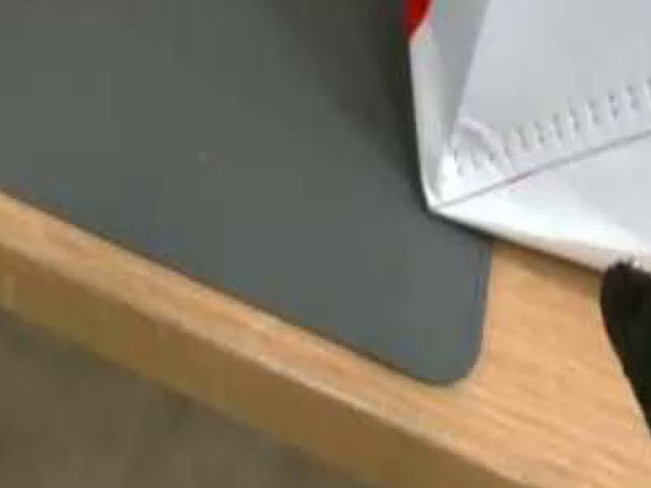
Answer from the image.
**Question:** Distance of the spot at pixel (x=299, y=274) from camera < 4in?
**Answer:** No

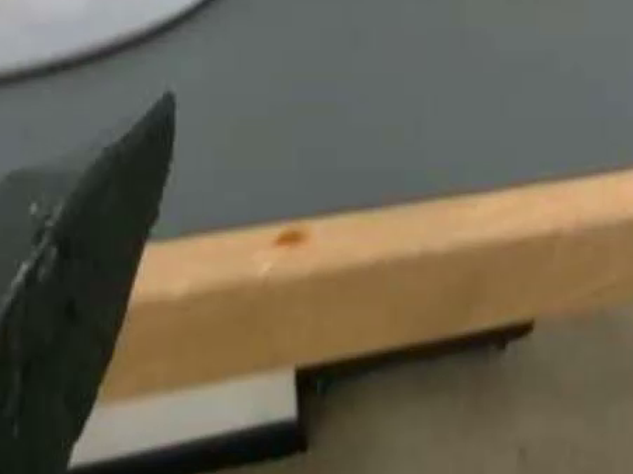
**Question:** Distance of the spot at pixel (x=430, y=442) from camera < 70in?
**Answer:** Yes

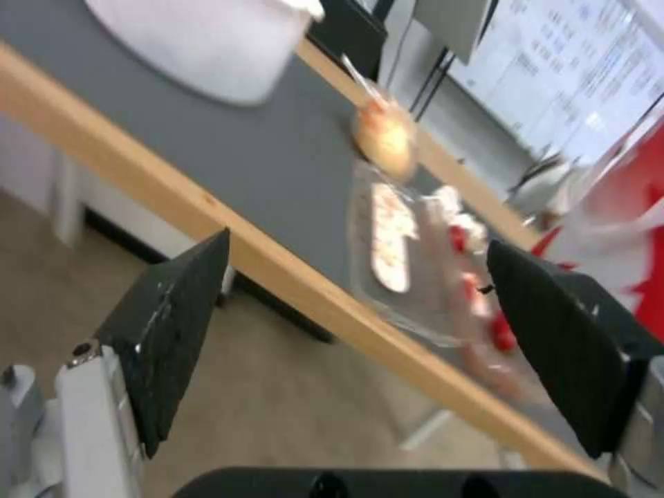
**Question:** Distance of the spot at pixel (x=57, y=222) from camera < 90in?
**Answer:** Yes

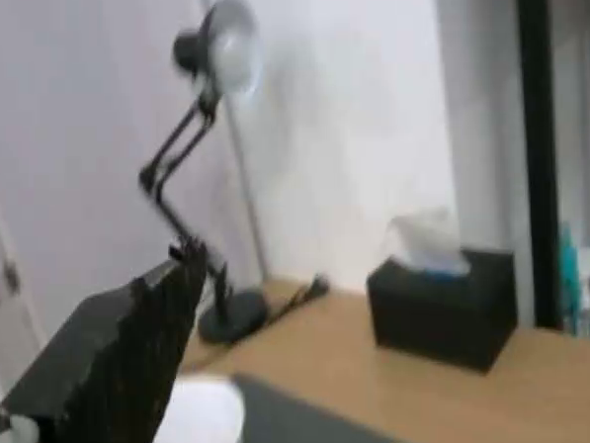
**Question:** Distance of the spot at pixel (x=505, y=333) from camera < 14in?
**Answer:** No

